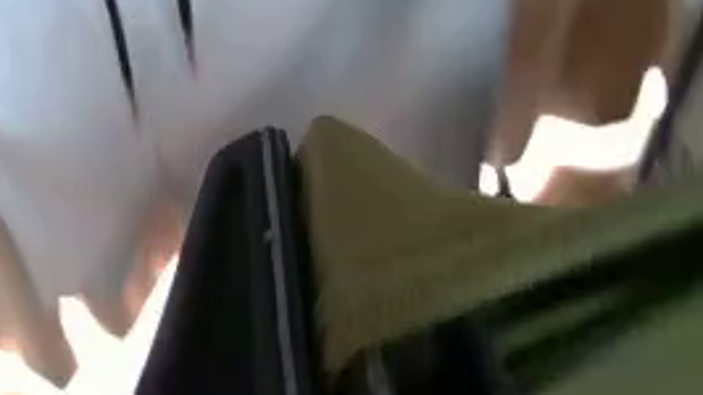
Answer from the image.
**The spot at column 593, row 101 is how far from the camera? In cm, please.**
111.2 centimeters

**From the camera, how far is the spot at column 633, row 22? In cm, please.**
102.7 centimeters

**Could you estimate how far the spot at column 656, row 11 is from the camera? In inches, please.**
40.5 inches

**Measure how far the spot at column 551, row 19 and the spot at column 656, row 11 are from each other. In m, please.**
0.151 meters

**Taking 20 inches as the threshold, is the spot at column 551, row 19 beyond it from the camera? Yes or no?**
Yes

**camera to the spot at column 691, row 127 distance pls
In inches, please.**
38.0 inches

